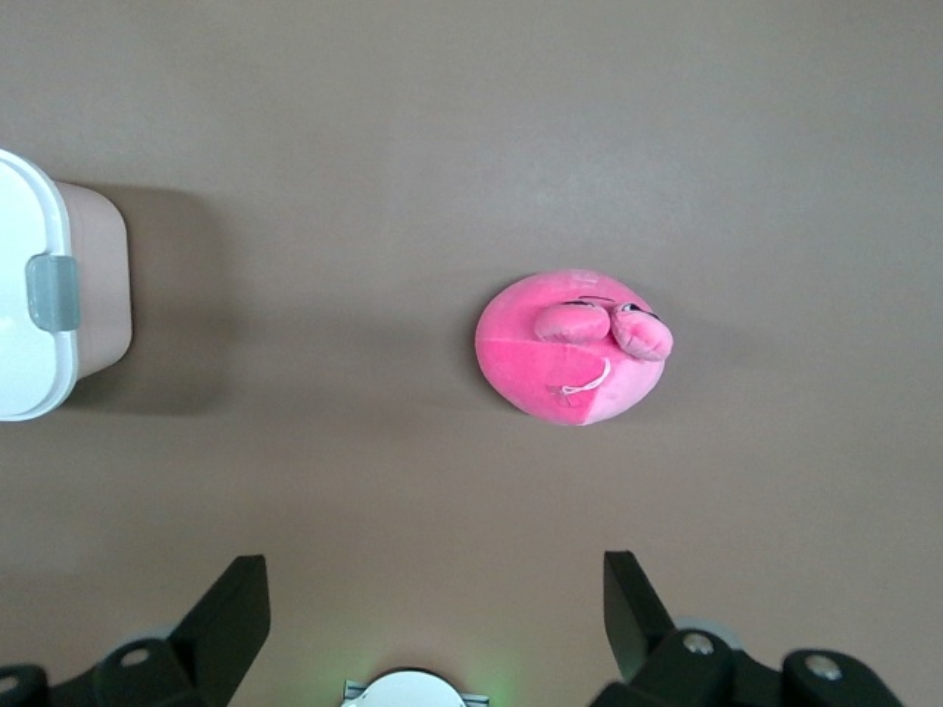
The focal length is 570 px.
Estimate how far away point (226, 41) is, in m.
0.585
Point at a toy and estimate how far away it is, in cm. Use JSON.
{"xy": [575, 345], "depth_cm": 47.7}
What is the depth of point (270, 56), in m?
0.587
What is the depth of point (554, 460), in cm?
66.9
